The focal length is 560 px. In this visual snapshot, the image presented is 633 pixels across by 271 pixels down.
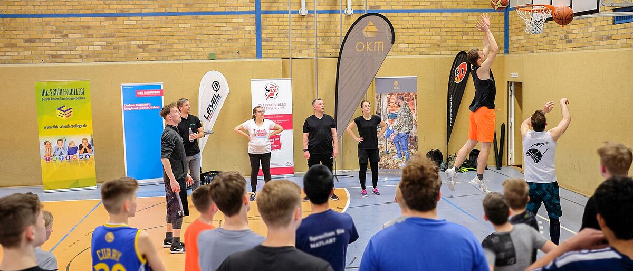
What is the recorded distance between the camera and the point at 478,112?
8242 mm

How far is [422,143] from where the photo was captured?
12.5 meters

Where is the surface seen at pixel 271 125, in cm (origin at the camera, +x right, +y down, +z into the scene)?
(-76, -17, 942)

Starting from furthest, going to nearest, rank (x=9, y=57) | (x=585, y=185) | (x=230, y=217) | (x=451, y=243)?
(x=9, y=57)
(x=585, y=185)
(x=230, y=217)
(x=451, y=243)

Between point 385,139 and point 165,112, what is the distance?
588 centimetres

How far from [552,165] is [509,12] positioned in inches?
279

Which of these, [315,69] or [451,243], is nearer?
[451,243]

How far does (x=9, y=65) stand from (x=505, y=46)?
10578 mm

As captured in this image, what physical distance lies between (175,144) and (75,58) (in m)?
6.15

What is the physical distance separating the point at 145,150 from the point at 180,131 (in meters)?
3.22

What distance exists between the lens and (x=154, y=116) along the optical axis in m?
11.0

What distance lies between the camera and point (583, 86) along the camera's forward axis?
955 cm

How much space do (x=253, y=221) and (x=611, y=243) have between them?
6.17 metres

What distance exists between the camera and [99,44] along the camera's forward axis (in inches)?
454

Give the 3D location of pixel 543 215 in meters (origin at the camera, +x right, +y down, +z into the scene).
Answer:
(3.32, 1.17, 8.13)

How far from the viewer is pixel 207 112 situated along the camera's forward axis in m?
11.5

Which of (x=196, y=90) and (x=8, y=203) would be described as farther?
(x=196, y=90)

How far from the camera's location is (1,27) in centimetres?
1129

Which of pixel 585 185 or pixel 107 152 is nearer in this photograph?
pixel 585 185

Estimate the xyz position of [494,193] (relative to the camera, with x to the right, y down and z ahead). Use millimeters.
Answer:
(1126, 368, 3527)

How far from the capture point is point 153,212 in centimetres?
903

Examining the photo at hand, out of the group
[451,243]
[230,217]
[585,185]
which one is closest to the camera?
[451,243]

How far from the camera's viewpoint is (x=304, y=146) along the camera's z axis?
9.34m
